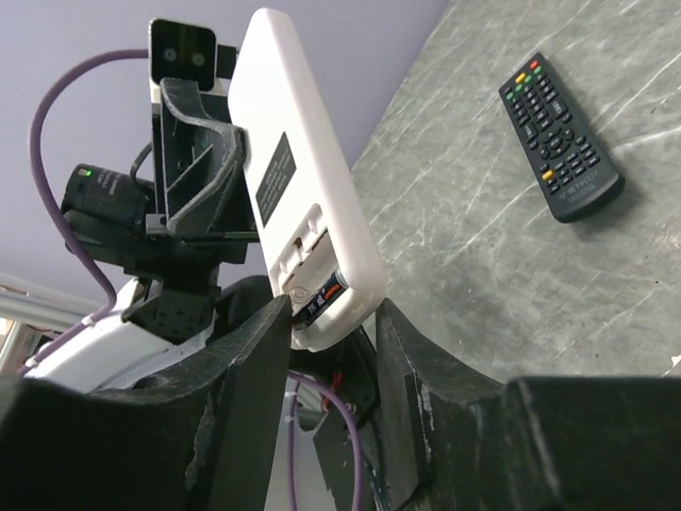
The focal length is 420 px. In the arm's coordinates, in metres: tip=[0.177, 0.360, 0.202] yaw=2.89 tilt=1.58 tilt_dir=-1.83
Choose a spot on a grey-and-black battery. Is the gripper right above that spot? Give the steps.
Grey-and-black battery: pixel (334, 286)
Spot straight below the gripper: (623, 414)
Error right in the image ≈ 0.016 m (measured parallel to the ground, though from here the point appears left of the landing spot)
Error up in the image ≈ -0.005 m (measured parallel to the ground, though from here the point appears above the landing spot)
Image right, in the arm's axes = (cos(yaw), sin(yaw)) = (cos(2.89), sin(2.89)) = (-0.969, 0.249)
Image up, in the arm's axes = (-sin(yaw), cos(yaw)) = (-0.249, -0.969)
Move = error right × image right + error up × image up = 0.016 × (-0.969, 0.249) + (-0.005) × (-0.249, -0.969) = (-0.014, 0.009) m
Target = tip + move = (0.177, 0.360) + (-0.014, 0.009) = (0.163, 0.369) m
Distance to move = √((-0.014)² + 0.009²) = 0.017 m
Lined up (within 0.02 m)? 0.017 < 0.02, so yes
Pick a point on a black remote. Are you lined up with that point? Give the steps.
Black remote: pixel (578, 176)
Spot straight below the gripper: (623, 414)
Error right in the image ≈ 0.045 m (measured parallel to the ground, though from here the point appears left of the landing spot)
Error up in the image ≈ 0.139 m
Image right, in the arm's axes = (cos(yaw), sin(yaw)) = (cos(2.89), sin(2.89)) = (-0.969, 0.249)
Image up, in the arm's axes = (-sin(yaw), cos(yaw)) = (-0.249, -0.969)
Move = error right × image right + error up × image up = 0.045 × (-0.969, 0.249) + 0.139 × (-0.249, -0.969) = (-0.078, -0.123) m
Target = tip + move = (0.177, 0.360) + (-0.078, -0.123) = (0.099, 0.237) m
Distance to move = √((-0.078)² + (-0.123)²) = 0.146 m
Lined up (within 0.02 m)? 0.146 ≥ 0.02, so no
